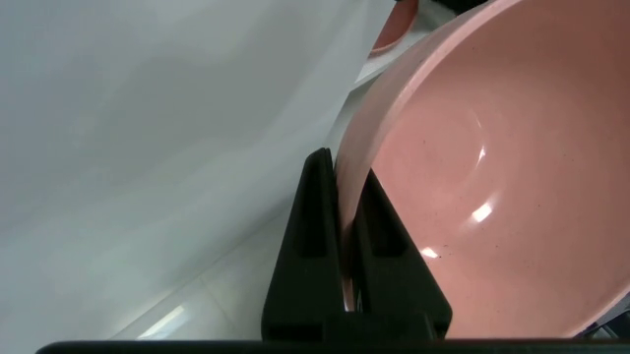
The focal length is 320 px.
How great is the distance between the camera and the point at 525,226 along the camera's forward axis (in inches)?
6.08

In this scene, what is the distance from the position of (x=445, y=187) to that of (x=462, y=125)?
0.099 ft

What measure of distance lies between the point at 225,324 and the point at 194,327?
0.054 m

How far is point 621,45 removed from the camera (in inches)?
4.60

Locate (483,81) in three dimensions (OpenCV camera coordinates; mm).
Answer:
(73, -43, 137)

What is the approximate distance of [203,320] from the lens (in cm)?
56.3

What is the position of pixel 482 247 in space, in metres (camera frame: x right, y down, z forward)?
(0.083, 0.033, 0.157)

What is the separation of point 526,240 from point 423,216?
0.051m

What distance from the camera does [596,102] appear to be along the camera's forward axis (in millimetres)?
134

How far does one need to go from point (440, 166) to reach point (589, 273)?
7.9 centimetres

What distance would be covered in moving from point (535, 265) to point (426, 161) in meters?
0.073

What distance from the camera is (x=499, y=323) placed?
0.144 m

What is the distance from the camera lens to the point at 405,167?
14.5 cm

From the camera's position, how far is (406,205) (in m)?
0.150

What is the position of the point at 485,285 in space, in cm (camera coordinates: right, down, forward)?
(8.2, 5.0, 15.2)

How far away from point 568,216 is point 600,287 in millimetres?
32

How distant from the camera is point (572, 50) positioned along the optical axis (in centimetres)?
12.5

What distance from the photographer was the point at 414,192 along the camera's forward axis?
15.0cm
